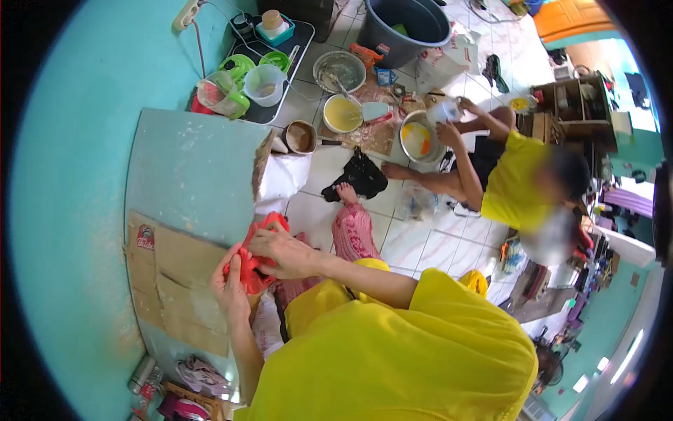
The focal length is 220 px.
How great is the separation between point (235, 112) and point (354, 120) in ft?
1.968

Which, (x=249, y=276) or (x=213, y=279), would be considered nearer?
(x=213, y=279)

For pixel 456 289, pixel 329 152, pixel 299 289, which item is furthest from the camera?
pixel 329 152

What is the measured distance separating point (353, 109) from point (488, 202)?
30.69 inches

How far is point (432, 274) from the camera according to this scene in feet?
1.095

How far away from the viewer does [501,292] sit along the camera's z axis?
1616mm

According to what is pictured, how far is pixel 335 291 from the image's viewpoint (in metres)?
0.467

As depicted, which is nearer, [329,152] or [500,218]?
[500,218]

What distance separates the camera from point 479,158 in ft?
3.124

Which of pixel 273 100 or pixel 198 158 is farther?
pixel 273 100

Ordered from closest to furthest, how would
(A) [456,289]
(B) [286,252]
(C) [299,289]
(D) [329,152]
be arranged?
1. (A) [456,289]
2. (B) [286,252]
3. (C) [299,289]
4. (D) [329,152]

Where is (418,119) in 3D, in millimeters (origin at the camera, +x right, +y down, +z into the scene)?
(459, -554, 1128)

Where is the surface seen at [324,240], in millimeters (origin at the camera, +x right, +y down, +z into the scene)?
(-89, 145, 1193)

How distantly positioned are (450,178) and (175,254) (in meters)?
1.012

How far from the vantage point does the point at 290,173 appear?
956 mm

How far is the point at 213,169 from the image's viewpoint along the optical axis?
47.0 cm

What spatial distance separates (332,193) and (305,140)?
0.323 m

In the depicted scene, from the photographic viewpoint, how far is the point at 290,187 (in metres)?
0.917

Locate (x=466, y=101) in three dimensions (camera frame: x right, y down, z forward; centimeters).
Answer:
(55.2, -49.4, 73.7)

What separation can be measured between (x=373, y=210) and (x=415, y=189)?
0.269 metres

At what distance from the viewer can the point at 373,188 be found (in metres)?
1.186

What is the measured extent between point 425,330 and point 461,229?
1401 mm

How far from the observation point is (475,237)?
141.4cm
